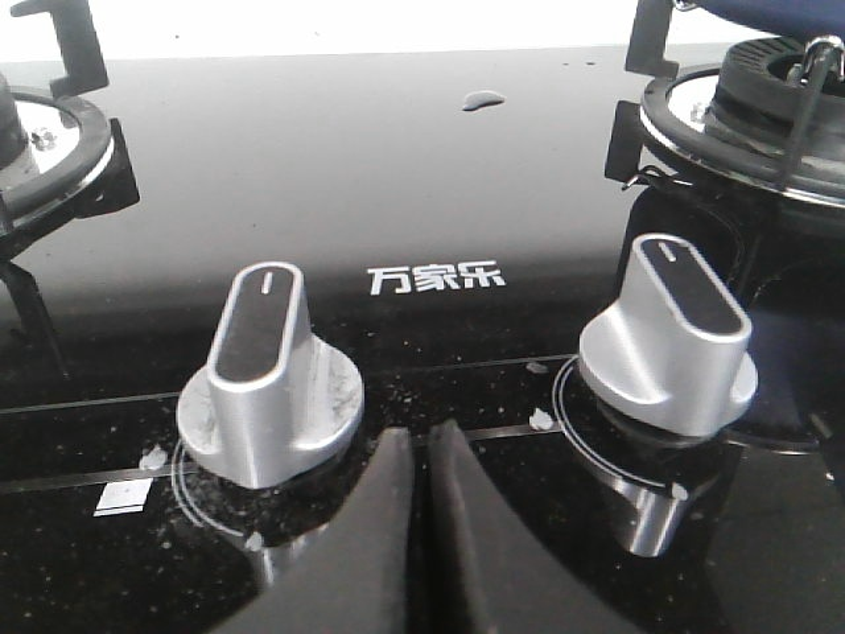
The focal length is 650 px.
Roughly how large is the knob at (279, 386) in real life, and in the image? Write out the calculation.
Physical size ≈ 4.0 cm
Edge pixels: (235, 483), (310, 321)
Apparent size = sqrt((310 - 235)^2 + (483 - 321)^2) = 179 px
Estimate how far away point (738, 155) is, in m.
0.30
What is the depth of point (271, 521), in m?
0.15
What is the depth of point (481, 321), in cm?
21.6
